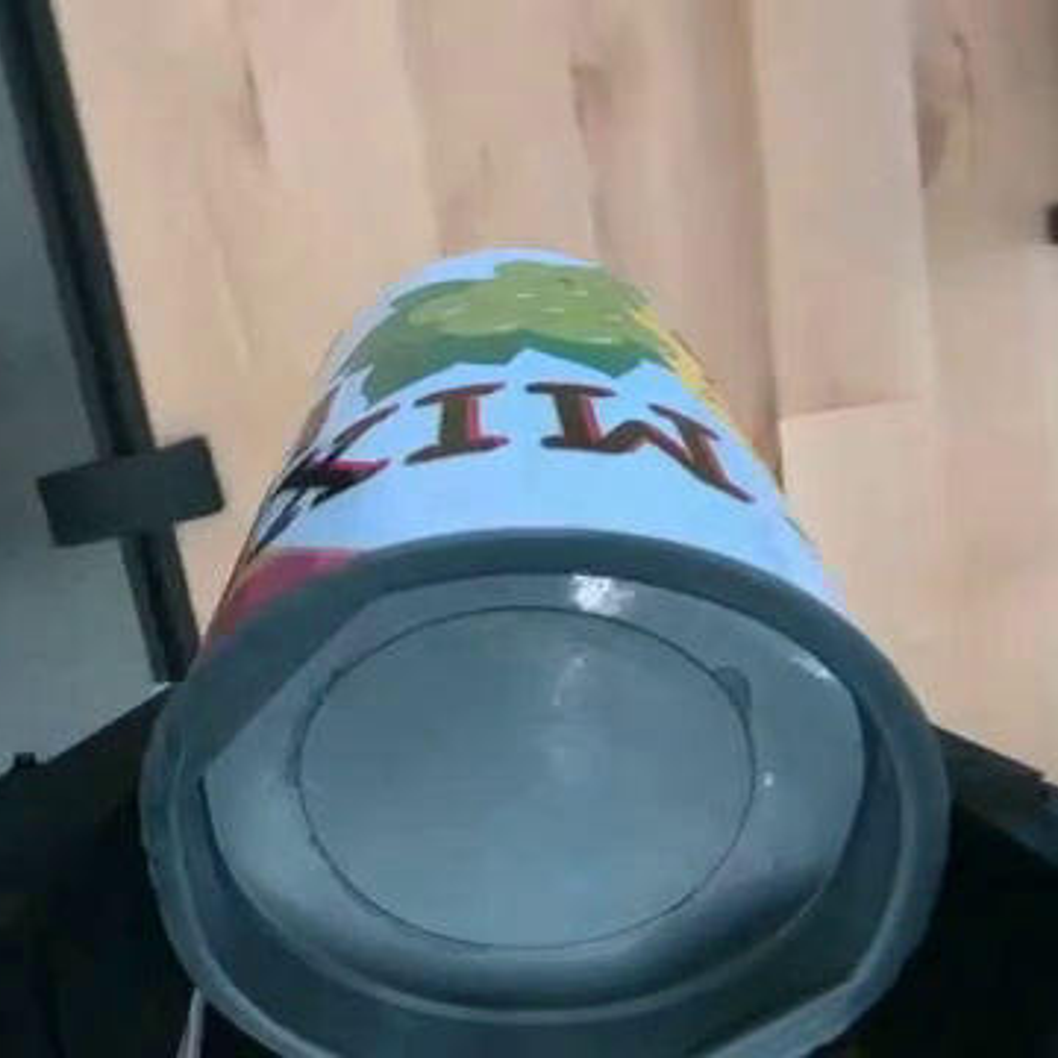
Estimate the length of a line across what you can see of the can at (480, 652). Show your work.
Real span ≈ 4.9 cm
Opposite edges: (204, 652), (880, 652)
Span in the image = 880 − 204 = 676 px
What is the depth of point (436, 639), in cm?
7.7
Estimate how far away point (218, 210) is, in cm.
29.2
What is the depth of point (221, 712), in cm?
7.1
